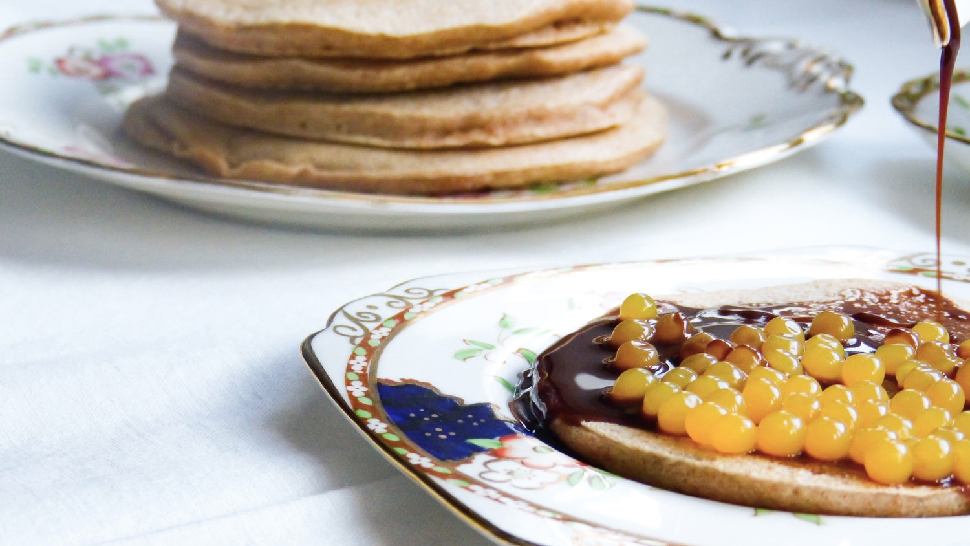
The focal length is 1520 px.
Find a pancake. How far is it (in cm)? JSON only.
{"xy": [391, 162], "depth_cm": 34.5}
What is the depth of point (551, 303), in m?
0.268
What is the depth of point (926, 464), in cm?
21.1
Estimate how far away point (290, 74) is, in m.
0.350
